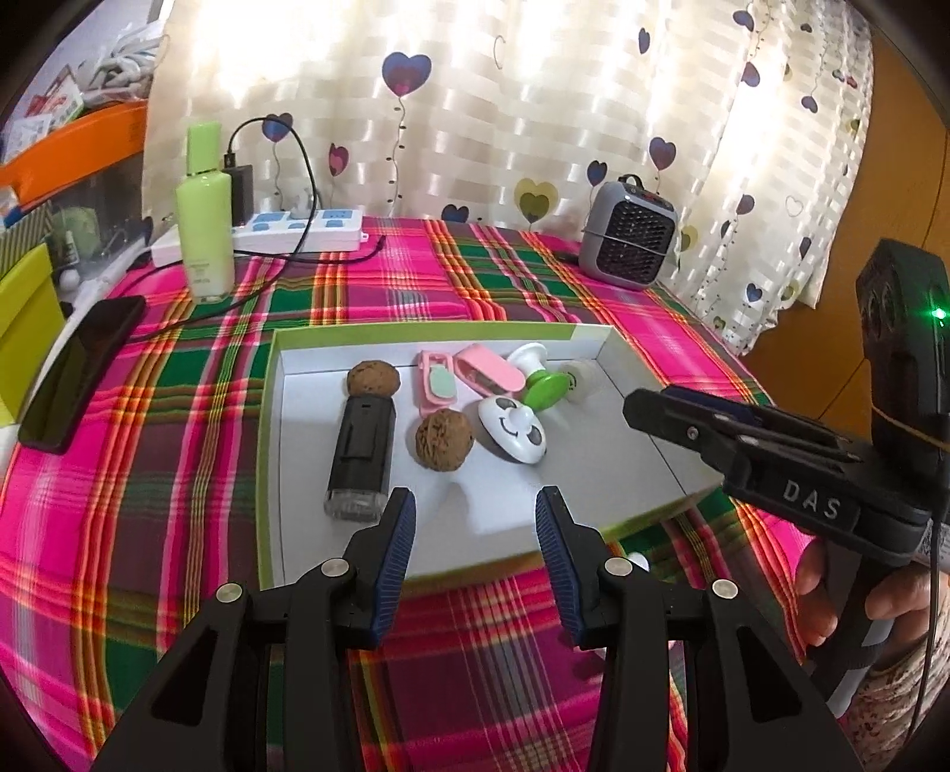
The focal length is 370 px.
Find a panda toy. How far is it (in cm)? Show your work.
Position in the image: (513, 429)
Endpoints: (490, 397), (540, 459)
Apparent size = sqrt((540 - 490)^2 + (459 - 397)^2) = 80 px
Physical size ≈ 4.4 cm
Distance from the camera = focal length * physical size / apparent size = 370 * 4.4 / 80 = 20.4 cm
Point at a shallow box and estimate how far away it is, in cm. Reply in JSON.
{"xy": [270, 416], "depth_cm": 15.8}
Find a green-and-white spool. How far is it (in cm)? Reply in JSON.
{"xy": [542, 386], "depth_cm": 21.3}
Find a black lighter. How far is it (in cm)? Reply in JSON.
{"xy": [360, 458], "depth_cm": 15.6}
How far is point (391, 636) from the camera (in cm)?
12.5
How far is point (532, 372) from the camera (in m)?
0.222
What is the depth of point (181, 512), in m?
0.132
